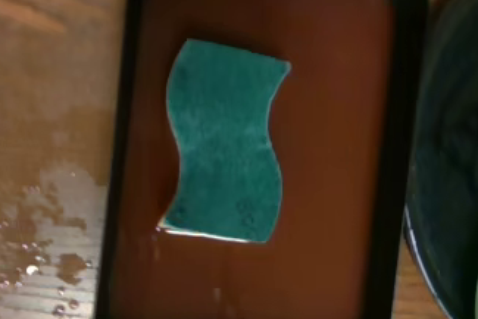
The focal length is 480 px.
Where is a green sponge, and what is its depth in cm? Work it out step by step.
Location: (224, 83)
Edges: (219, 237), (229, 48)
Size in the image = √((229 − 219)² + (237 − 48)²) = 189 px
Physical size ≈ 11.4 cm
Distance = focal length × physical size / size in the image = 480 × 11.4 / 189 = 29.0 cm
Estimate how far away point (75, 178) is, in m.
0.301
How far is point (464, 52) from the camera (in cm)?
35.3
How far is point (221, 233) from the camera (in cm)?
29.0
